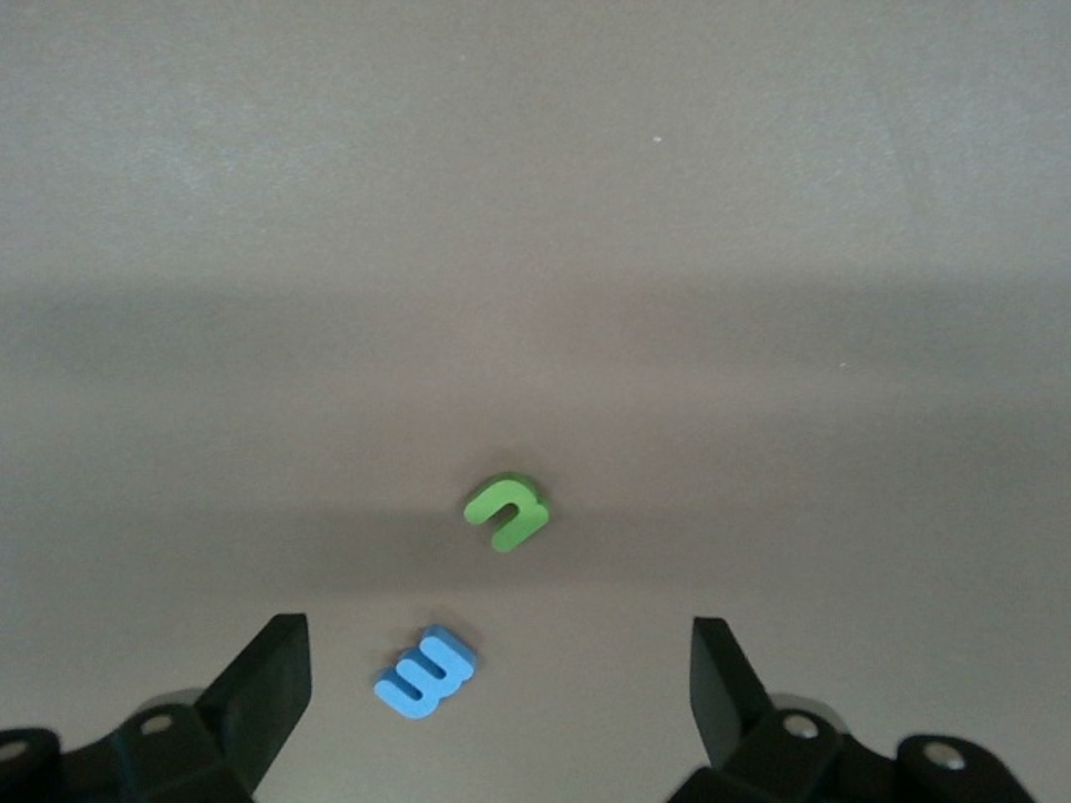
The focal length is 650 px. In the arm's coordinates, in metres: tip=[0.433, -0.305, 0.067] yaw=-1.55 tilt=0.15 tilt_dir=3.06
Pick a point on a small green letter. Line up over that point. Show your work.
Small green letter: at (511, 489)
Where the gripper would land: (514, 538)
Offset right in the image ≈ 0.000 m
Offset up in the image ≈ 0.019 m
Image right, in the arm's axes = (cos(yaw), sin(yaw)) = (cos(-1.55), sin(-1.55)) = (0.021, -1.000)
Image up, in the arm's axes = (-sin(yaw), cos(yaw)) = (1.000, 0.021)
Move = offset right × image right + offset up × image up = 0.000 × (0.021, -1.000) + 0.019 × (1.000, 0.021) = (0.019, 0.000) m
New position = tip + move = (0.433, -0.305) + (0.019, 0.000) = (0.452, -0.305) m
Distance to move = √(0.019² + 0.000²) = 0.019 m
Already lined up (within 0.02 m)? 0.019 < 0.02, so yes
